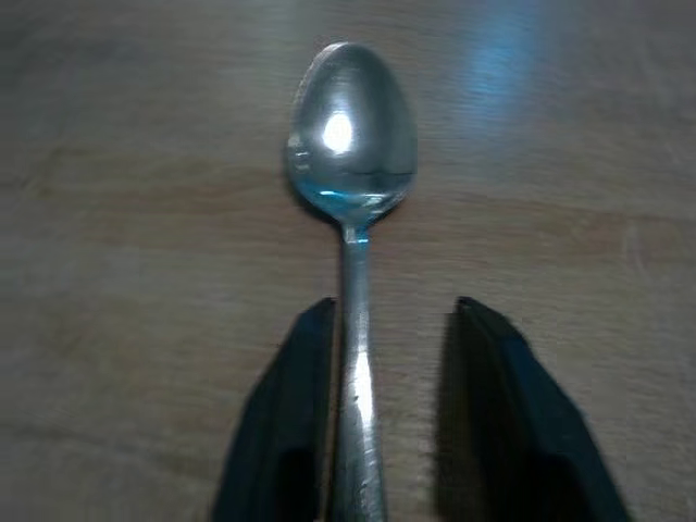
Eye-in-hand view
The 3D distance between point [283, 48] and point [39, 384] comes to 129 millimeters.
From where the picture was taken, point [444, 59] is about 158 millimeters away.
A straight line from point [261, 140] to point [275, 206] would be 26 millimeters long.
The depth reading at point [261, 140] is 136 millimeters.
